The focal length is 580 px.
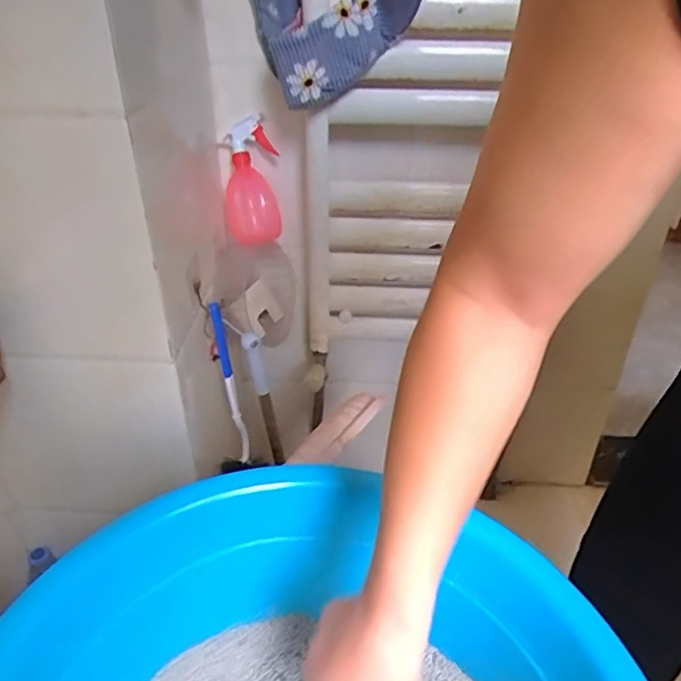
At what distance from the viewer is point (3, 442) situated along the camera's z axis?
2.692 feet

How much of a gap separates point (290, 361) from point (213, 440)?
0.836 ft

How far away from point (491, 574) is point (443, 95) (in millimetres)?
694

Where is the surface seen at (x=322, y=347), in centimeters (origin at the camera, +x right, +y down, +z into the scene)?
(-3.4, 1.4, 107.6)

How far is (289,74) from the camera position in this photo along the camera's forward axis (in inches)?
30.79

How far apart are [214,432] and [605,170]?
2.699 ft

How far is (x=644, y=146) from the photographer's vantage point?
0.821 ft

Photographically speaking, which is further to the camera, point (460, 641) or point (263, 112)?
point (263, 112)

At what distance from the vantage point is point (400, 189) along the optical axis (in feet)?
3.043

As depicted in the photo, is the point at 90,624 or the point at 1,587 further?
the point at 1,587

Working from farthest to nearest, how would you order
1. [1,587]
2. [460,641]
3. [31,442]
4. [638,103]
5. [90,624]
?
[1,587] → [31,442] → [460,641] → [90,624] → [638,103]

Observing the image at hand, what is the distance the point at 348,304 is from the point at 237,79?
407mm

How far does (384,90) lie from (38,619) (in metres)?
0.770

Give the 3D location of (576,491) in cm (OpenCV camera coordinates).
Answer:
(53.3, 34.0, 130.7)

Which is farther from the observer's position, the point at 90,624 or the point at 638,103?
the point at 90,624

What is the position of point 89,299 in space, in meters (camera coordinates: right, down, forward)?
(-0.445, -0.073, 1.028)

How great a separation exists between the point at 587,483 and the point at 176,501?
1089 millimetres

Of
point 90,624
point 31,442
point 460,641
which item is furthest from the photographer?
point 31,442

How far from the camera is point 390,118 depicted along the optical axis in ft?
2.899

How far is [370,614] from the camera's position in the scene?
37.2 cm

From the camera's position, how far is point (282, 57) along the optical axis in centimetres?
78.0

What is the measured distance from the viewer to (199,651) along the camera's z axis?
536 mm

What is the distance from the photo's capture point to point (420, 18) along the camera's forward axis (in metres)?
0.793
